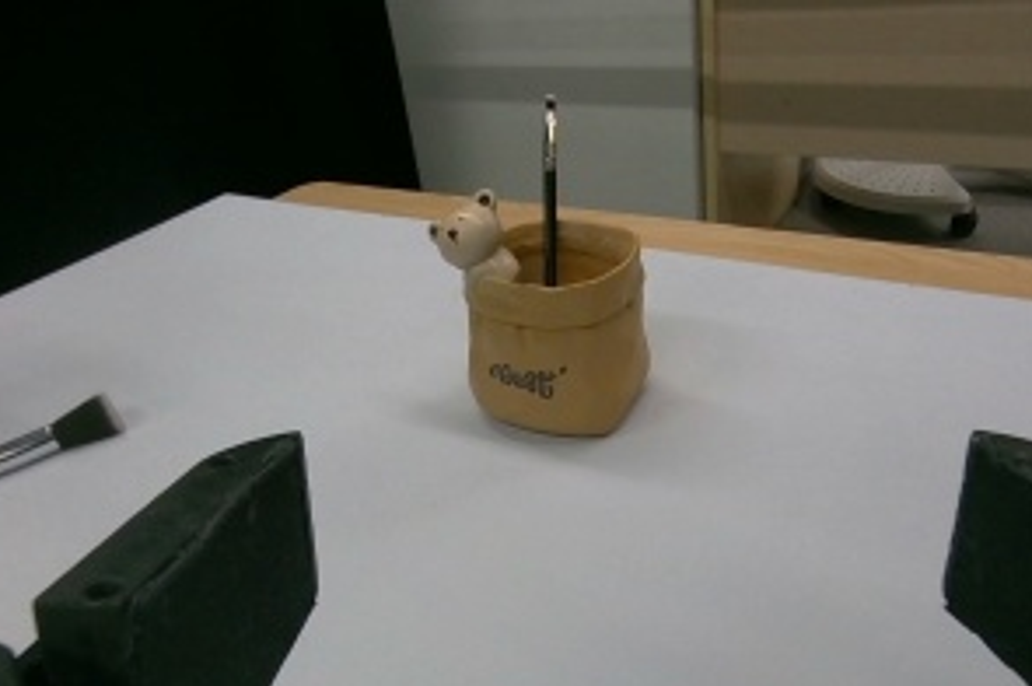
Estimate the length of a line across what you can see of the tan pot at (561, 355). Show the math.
True span ~ 7.4 cm
Edges: (471, 332), (643, 324)
Span in pixels = sqrt((643 - 471)**2 + (332 - 324)**2) = 172 px
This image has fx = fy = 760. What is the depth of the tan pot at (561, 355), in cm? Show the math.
Depth = focal length * true span / span in pixels = 760 * 7.4 / 172 = 32.7 cm
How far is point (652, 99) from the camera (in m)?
1.531
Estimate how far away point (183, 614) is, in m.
0.066
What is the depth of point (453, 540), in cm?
30.0
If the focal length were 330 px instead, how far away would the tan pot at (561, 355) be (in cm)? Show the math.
Depth = focal length * true span / span in pixels = 330 * 7.4 / 172 = 14.2 cm
